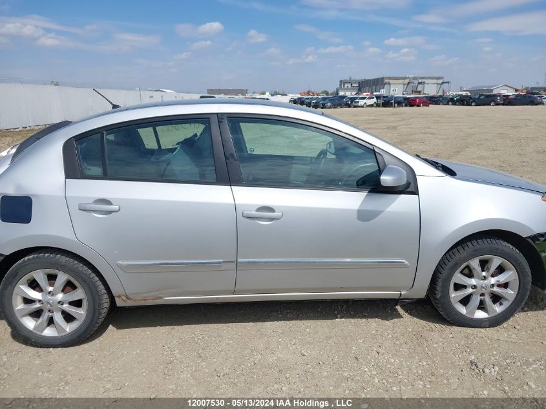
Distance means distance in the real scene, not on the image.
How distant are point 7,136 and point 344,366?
19.9 m

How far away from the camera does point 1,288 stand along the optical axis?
2889 millimetres

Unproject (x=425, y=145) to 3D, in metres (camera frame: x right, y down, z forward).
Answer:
(4.92, -1.90, 13.55)

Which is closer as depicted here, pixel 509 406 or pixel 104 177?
pixel 509 406

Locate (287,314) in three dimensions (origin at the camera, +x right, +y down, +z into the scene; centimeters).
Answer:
(12, 90, 344)

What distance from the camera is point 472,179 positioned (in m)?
3.17

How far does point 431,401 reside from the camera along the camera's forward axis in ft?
8.07

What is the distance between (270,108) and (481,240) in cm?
180

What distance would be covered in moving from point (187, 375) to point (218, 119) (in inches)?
68.8

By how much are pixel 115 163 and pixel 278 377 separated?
5.93ft

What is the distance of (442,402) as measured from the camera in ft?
8.05

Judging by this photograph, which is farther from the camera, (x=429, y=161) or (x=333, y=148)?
(x=429, y=161)

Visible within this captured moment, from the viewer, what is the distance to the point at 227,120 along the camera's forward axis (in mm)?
3018

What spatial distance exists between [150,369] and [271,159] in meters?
1.68

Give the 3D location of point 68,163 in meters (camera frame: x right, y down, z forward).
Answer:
(-1.39, -0.28, 2.86)

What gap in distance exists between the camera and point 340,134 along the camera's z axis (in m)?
3.02

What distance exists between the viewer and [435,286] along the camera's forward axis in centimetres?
311

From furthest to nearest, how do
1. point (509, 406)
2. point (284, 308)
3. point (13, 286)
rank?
1. point (284, 308)
2. point (13, 286)
3. point (509, 406)

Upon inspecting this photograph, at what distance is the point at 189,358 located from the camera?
9.46 feet

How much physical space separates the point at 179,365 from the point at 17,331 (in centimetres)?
119

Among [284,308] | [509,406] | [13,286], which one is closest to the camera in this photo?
[509,406]

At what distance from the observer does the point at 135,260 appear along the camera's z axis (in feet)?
9.45

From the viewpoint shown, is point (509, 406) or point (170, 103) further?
point (170, 103)
